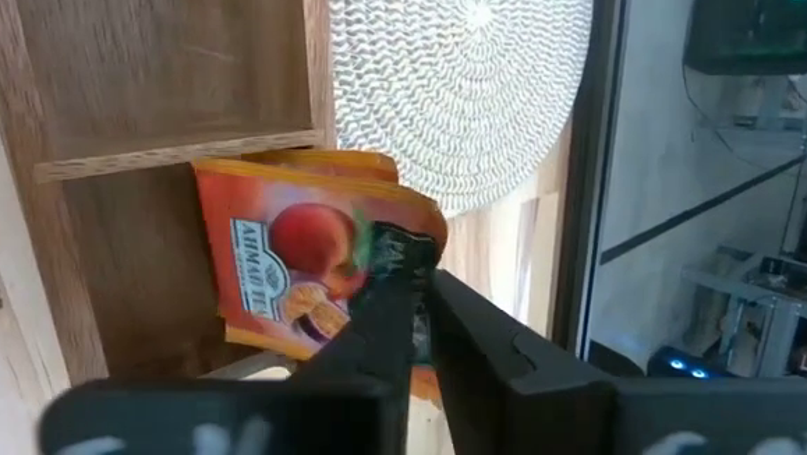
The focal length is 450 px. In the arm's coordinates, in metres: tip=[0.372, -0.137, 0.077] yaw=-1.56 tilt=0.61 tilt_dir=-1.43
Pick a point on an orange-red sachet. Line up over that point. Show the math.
Orange-red sachet: at (300, 263)
Where the gripper would land: (278, 203)
Offset right in the image ≈ -0.018 m, ignoring height (the point only appears right of the landing spot because of the viewpoint)
Offset up in the image ≈ -0.001 m
Image right, in the arm's axes = (cos(yaw), sin(yaw)) = (cos(-1.56), sin(-1.56)) = (0.011, -1.000)
Image up, in the arm's axes = (-sin(yaw), cos(yaw)) = (1.000, 0.011)
Move = offset right × image right + offset up × image up = -0.018 × (0.011, -1.000) + (-0.001) × (1.000, 0.011) = (-0.001, 0.018) m
New position = tip + move = (0.372, -0.137) + (-0.001, 0.018) = (0.371, -0.119) m
Distance to move = √((-0.001)² + 0.018²) = 0.018 m
Already lined up (within 0.02 m)? 0.018 < 0.02, so yes
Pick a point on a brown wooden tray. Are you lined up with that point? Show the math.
Brown wooden tray: at (138, 78)
Where the gripper would land: (278, 203)
Offset right in the image ≈ -0.043 m
Offset up in the image ≈ 0.047 m
Image right, in the arm's axes = (cos(yaw), sin(yaw)) = (cos(-1.56), sin(-1.56)) = (0.011, -1.000)
Image up, in the arm's axes = (-sin(yaw), cos(yaw)) = (1.000, 0.011)
Move = offset right × image right + offset up × image up = -0.043 × (0.011, -1.000) + 0.047 × (1.000, 0.011) = (0.047, 0.044) m
New position = tip + move = (0.372, -0.137) + (0.047, 0.044) = (0.419, -0.093) m
Distance to move = √(0.047² + 0.044²) = 0.064 m
Lined up (within 0.02 m)? 0.064 ≥ 0.02, so no
